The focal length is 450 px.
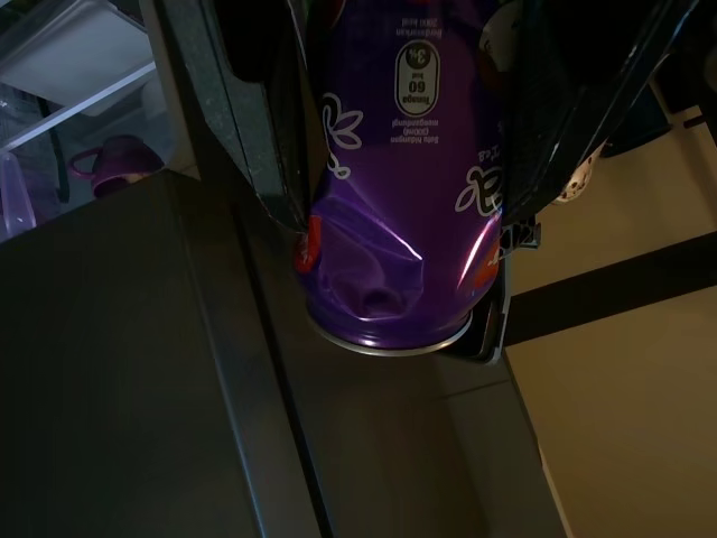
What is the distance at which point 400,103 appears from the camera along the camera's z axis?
0.079 m

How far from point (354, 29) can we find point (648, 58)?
0.156 feet

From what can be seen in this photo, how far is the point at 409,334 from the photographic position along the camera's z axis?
0.094 metres

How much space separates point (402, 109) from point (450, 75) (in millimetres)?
10

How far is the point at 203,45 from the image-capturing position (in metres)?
0.063

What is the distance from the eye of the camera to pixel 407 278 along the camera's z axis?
87 millimetres

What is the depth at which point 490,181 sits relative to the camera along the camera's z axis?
85 mm

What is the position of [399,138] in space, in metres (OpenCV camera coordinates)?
(0.009, -0.024, 0.080)

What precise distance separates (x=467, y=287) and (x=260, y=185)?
0.151 feet

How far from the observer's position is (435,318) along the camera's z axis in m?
0.092

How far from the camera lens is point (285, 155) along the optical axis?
0.078 metres

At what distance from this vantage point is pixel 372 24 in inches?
3.19

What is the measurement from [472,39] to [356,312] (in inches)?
2.19

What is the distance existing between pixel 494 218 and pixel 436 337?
0.092ft

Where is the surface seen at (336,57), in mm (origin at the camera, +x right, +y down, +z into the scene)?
(-2, -41, 85)

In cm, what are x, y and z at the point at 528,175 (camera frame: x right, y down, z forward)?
(3.3, -1.8, 8.1)

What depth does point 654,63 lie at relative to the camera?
6.4 centimetres

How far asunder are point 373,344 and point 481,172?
4.2 cm
